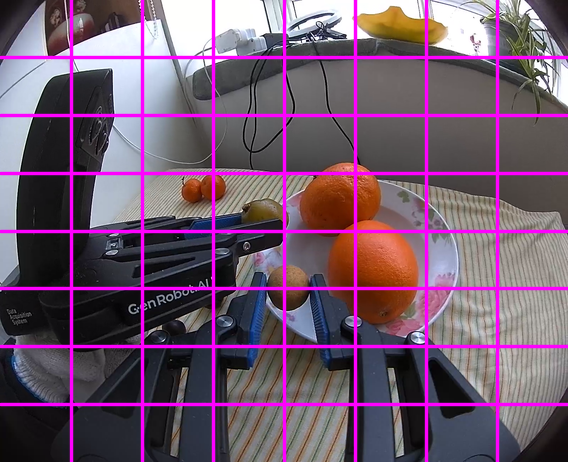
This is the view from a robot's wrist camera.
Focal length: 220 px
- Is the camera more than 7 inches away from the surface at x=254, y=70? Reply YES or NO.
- YES
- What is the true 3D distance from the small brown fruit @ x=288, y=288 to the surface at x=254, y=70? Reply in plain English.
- The surface at x=254, y=70 lies at a distance from the small brown fruit @ x=288, y=288 of about 16.3 inches.
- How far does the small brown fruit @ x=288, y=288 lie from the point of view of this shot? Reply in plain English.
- In camera coordinates, the small brown fruit @ x=288, y=288 has a depth of 4.4 inches.
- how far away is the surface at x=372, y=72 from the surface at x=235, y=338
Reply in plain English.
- The surface at x=235, y=338 and the surface at x=372, y=72 are 15.6 inches apart.
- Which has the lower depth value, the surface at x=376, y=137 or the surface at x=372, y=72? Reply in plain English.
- Measured from the camera, the closer of the surface at x=376, y=137 and the surface at x=372, y=72 is the surface at x=372, y=72.
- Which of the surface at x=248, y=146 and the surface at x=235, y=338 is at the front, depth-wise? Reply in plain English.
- Of the two, the surface at x=248, y=146 and the surface at x=235, y=338, the one nearest the camera is the surface at x=235, y=338.
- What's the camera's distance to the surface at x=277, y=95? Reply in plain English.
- The distance from the camera to the surface at x=277, y=95 is 14.8 inches.
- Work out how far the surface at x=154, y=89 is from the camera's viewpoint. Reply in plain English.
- In this image, the depth of the surface at x=154, y=89 is roughly 14.6 inches.
